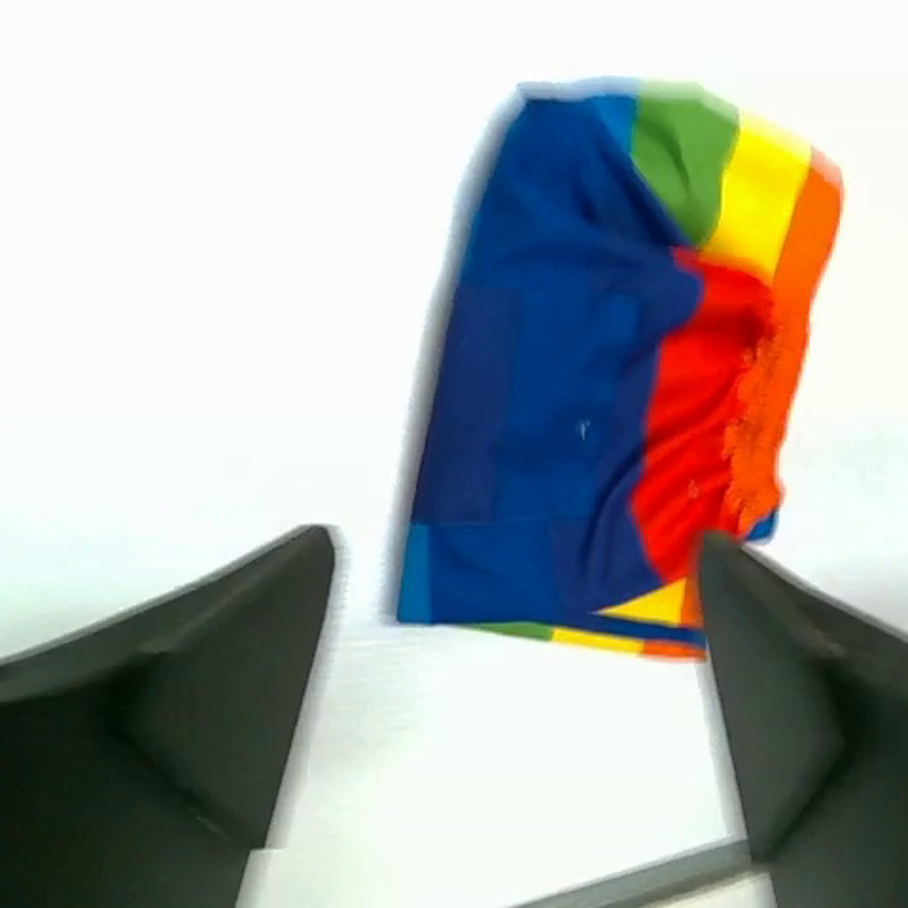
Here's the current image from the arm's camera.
**Question:** State the lateral offset of the cloth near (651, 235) with respect to the gripper tips.
**Answer:** Right by 69 mm

**Question:** How far forward is the cloth, measured from the fingertips along where the gripper points?
**Answer:** 290 mm

